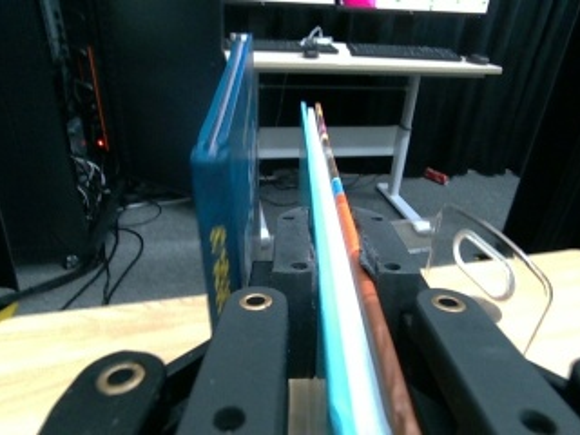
Q1. How far apart are the point at [22, 410] and the point at [84, 249] in real space, point to point in metres?
A1. Approx. 1.24 m.

Q2. How far apart are the point at [46, 227] and the point at [200, 332] in real space, point to point in metres?
A2. Approx. 1.23 m.

Q3. How far apart are the point at [95, 240] and the point at [78, 301] in real space, point to point in metres?
A3. Approx. 0.26 m.

